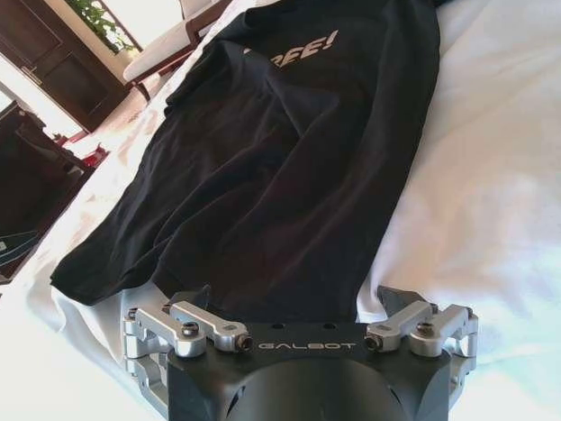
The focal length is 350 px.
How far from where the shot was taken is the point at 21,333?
45.8 centimetres

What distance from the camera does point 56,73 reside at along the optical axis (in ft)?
13.988

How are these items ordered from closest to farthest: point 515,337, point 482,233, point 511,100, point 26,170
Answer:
point 515,337, point 482,233, point 511,100, point 26,170

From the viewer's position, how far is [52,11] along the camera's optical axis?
13.923 feet

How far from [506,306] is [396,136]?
15.6cm

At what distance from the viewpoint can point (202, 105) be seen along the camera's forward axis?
59.5cm

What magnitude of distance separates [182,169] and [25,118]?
3.219 m

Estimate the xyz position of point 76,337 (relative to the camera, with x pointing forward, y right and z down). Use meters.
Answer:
(0.398, -0.235, 0.146)

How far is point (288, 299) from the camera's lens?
0.250 meters

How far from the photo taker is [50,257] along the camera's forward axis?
0.553 m

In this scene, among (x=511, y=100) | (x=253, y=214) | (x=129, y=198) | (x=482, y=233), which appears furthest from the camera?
(x=129, y=198)

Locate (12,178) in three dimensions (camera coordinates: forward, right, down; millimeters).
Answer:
(2937, -2276, -268)

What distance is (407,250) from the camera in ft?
0.760

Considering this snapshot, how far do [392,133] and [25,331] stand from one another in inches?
19.94

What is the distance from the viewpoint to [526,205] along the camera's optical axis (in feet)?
0.666

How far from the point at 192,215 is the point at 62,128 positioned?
5.222m

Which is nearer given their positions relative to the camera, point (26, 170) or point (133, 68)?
point (26, 170)

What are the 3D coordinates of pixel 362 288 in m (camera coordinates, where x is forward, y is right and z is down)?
(0.236, 0.055, 0.052)

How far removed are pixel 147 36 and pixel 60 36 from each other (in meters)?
1.158

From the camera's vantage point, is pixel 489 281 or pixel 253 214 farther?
pixel 253 214

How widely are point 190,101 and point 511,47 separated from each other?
482 millimetres

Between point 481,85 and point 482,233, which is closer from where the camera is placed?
point 482,233

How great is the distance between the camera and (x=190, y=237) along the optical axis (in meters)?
0.340
